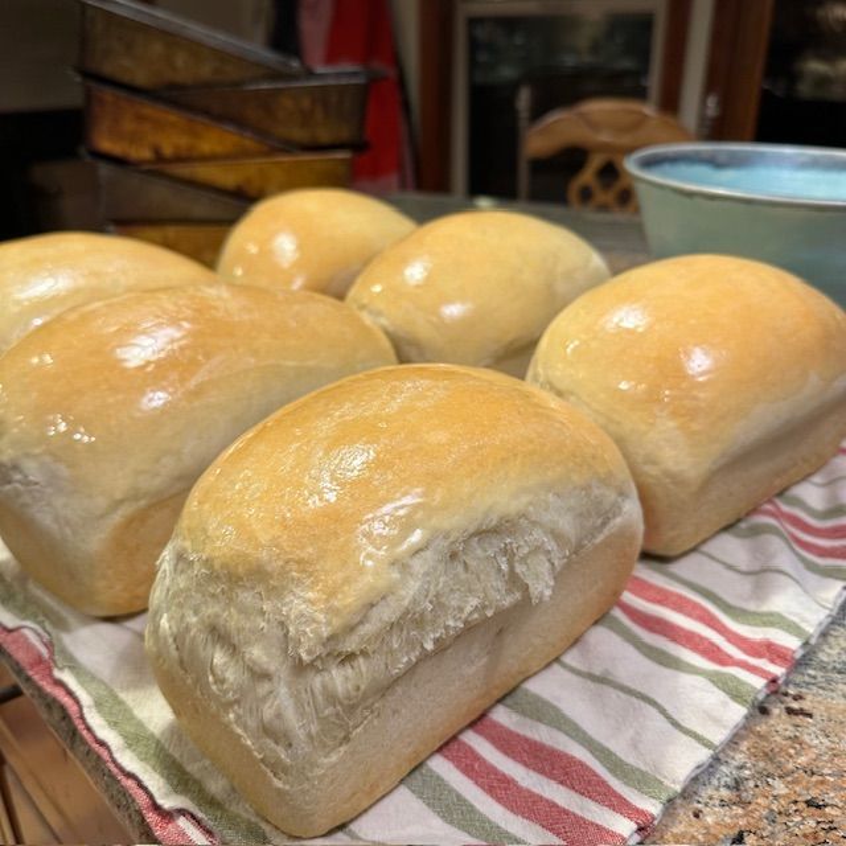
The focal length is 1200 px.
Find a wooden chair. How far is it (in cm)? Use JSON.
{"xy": [600, 147], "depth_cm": 269.6}
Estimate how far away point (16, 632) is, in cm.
111.1
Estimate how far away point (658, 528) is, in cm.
118.4
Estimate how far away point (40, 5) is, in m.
2.999
